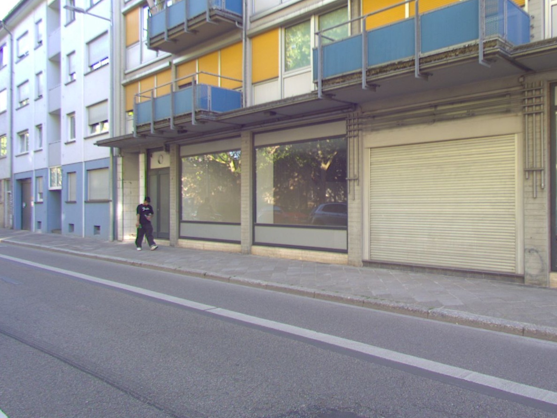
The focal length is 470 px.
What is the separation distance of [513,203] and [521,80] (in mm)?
2061

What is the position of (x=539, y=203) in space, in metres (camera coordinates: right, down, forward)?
(4.35, -0.09, 7.35)

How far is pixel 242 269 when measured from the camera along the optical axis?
427 inches

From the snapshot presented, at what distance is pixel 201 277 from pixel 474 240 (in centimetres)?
586

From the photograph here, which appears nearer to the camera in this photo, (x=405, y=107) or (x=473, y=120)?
(x=473, y=120)

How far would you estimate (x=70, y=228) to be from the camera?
24077 millimetres

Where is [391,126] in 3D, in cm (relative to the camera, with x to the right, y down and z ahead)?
(240, -169, 971)

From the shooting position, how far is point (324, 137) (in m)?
11.2

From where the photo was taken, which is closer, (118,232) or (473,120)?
(473,120)

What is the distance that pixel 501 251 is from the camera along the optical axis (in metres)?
7.98

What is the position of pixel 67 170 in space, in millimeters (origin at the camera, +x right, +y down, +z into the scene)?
(-10023, -1839, 24051)

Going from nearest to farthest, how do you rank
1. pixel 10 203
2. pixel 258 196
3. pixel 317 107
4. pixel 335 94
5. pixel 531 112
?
pixel 531 112, pixel 335 94, pixel 317 107, pixel 258 196, pixel 10 203

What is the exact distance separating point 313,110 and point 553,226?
19.4 feet

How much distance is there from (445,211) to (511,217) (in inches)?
51.3

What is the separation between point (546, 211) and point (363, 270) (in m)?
3.89

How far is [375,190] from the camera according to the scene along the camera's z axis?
396 inches

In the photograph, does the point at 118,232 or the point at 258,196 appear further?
the point at 118,232

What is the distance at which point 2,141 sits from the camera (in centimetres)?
3435

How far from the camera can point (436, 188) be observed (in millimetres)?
8934

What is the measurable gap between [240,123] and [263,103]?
0.82 m

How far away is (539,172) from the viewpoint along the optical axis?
7.32 m

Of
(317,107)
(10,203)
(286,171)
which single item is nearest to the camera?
(317,107)

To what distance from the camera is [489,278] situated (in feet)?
26.6
